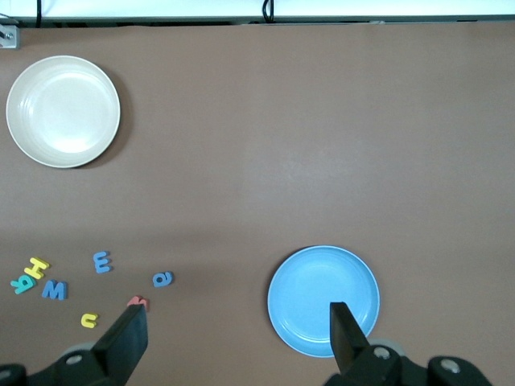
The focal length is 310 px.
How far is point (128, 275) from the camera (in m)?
0.563
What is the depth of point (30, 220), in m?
0.562
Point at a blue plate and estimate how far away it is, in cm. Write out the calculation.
Location: (323, 300)
Edge pixels: (273, 328), (370, 271)
Apparent size = √((370 - 273)² + (328 - 271)²) = 113 px
Real size ≈ 19.9 cm
Depth = focal length × real size / apparent size = 310 × 19.9 / 113 = 54.6 cm
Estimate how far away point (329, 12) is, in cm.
57.2
